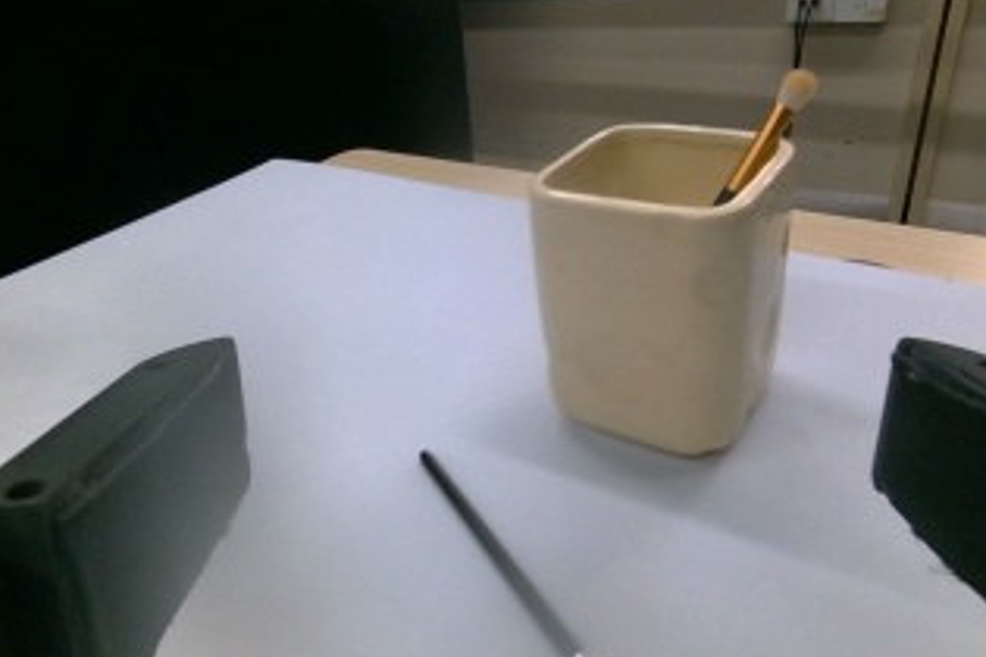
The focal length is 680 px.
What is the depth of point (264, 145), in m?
1.469
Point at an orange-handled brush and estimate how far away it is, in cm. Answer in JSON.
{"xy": [768, 132], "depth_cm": 25.4}
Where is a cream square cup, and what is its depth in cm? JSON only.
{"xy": [658, 292], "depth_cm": 22.9}
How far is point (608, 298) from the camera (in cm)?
24.3
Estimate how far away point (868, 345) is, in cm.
32.1
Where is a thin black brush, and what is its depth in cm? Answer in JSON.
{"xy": [511, 570], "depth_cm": 23.7}
